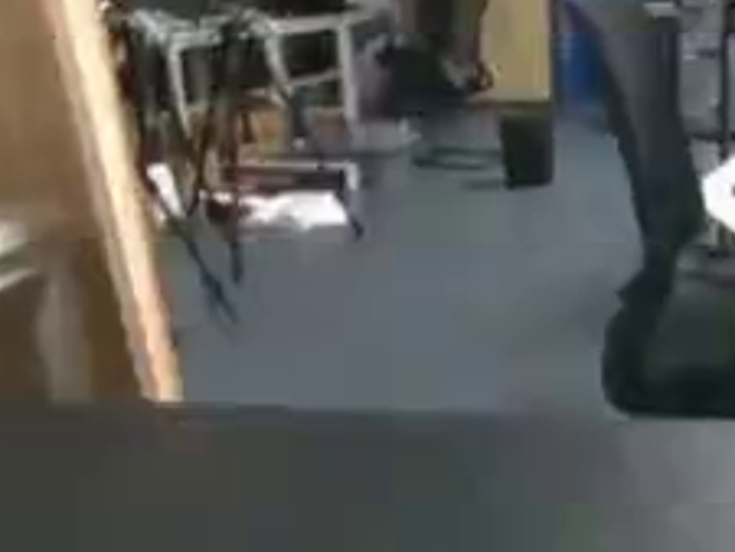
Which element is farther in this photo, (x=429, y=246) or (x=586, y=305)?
(x=429, y=246)

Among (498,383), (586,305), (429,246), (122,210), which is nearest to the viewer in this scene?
(122,210)

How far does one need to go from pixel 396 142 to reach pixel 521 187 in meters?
1.14

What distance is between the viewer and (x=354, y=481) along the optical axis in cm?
54.7

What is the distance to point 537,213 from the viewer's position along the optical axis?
4.85m

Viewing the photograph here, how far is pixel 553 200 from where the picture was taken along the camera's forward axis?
5.13 metres

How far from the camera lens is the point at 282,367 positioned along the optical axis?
323.3 cm

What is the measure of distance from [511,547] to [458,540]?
2.6 cm

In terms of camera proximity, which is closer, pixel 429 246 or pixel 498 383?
pixel 498 383

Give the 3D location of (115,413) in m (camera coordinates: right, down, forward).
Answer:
(-0.146, 0.084, 0.681)

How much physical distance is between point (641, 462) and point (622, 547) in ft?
0.28

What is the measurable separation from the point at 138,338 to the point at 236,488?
0.69m

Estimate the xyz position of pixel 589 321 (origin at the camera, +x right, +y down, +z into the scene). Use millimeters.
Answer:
(710, 142, 3364)

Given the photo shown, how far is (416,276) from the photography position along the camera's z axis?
4051 mm

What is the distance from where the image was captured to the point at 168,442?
0.62 metres

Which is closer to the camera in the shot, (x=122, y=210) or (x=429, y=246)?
(x=122, y=210)

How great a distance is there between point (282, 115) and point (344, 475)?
5612mm

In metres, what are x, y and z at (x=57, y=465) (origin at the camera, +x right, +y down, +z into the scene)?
(-0.162, 0.103, 0.612)

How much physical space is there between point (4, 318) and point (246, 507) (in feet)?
2.96

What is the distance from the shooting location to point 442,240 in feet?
14.80

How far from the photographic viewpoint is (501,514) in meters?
0.49

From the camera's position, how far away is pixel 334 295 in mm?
3897

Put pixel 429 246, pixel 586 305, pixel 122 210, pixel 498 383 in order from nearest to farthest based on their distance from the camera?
pixel 122 210
pixel 498 383
pixel 586 305
pixel 429 246
